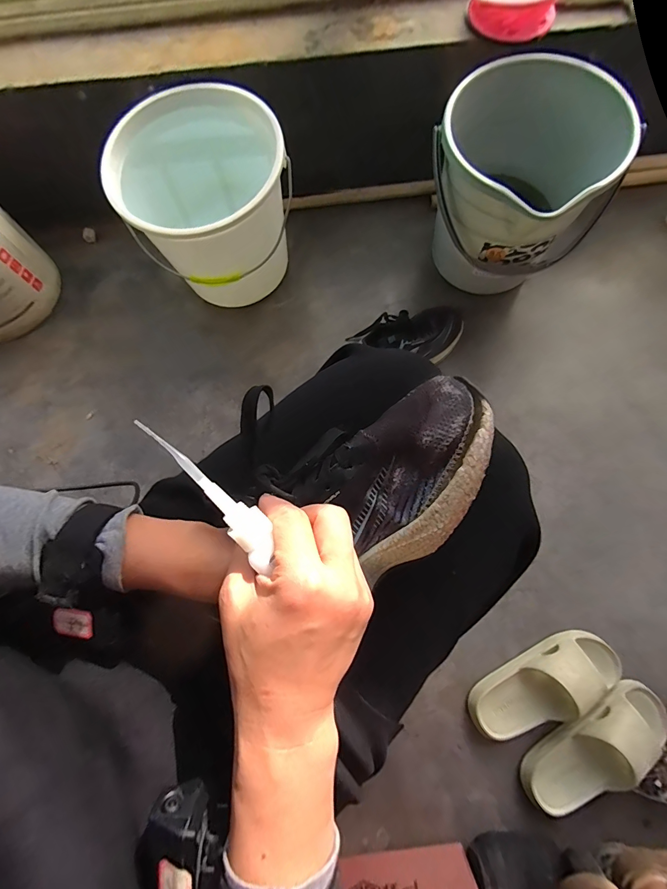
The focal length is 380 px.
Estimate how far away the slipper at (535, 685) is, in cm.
63.5
